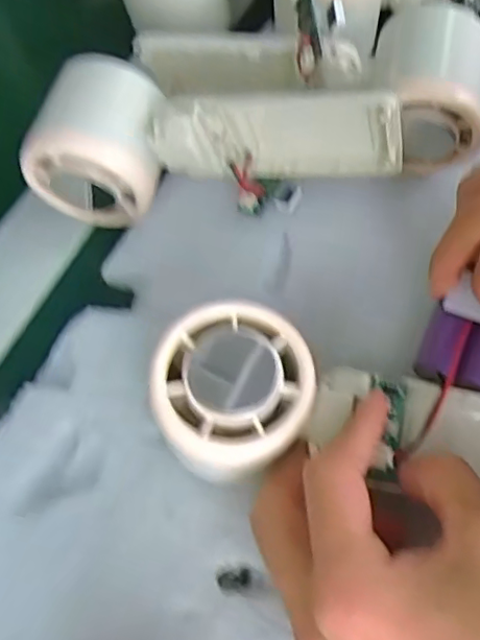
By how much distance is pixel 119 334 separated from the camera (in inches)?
11.04

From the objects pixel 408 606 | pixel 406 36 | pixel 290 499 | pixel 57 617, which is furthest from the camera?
pixel 406 36

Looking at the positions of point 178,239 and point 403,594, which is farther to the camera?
point 178,239

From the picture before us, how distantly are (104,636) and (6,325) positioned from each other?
0.144 meters

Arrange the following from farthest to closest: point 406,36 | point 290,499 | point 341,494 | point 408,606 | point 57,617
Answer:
point 406,36 > point 57,617 > point 290,499 > point 341,494 > point 408,606

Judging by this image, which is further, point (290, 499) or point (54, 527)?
point (54, 527)

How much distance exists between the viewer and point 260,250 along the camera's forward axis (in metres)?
0.292

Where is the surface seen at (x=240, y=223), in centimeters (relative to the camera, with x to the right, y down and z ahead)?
(0.2, -4.6, 29.7)

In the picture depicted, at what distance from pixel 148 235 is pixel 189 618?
16.5cm

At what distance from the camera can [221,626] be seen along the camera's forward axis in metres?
0.231

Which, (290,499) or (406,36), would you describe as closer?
(290,499)

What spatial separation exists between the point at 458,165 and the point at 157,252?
0.149 m

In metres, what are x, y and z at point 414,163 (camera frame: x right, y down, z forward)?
(0.086, -0.077, 0.290)

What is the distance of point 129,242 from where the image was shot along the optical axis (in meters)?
0.299

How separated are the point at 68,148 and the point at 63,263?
6.1cm

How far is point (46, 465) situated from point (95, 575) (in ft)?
0.157

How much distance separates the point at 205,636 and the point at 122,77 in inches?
9.13

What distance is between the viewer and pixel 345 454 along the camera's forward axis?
0.195m

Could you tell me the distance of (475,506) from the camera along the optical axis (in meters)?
0.182

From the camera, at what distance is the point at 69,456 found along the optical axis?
0.261 metres

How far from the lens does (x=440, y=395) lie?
234 millimetres

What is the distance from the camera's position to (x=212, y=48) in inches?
11.30

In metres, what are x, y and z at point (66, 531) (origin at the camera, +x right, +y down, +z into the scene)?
(-0.064, 0.081, 0.249)
